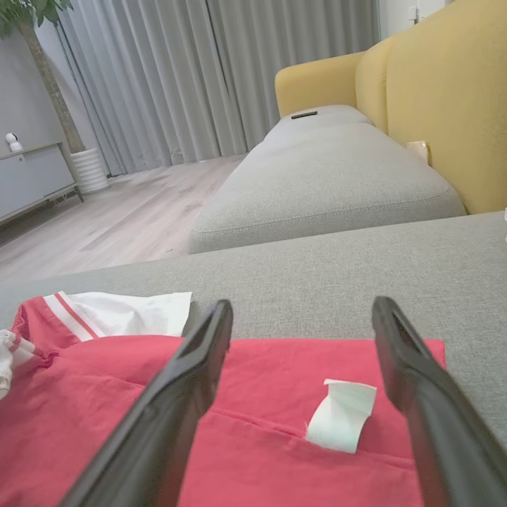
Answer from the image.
* **the label at (343, 415) camera distance:** 0.171 m
* **gripper opening for the label at (343, 415):** 0.024 m
* **max dimension of the label at (343, 415):** 0.033 m
